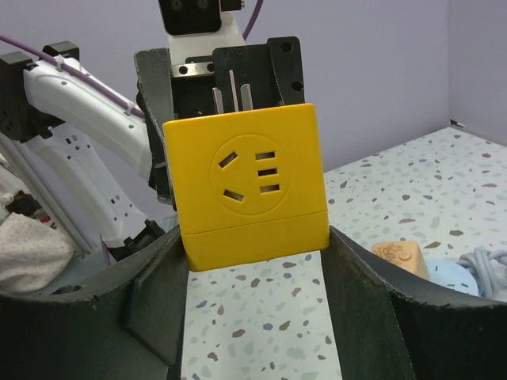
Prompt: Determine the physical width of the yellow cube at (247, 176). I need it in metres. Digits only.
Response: 0.056

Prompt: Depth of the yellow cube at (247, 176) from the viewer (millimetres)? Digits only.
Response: 116

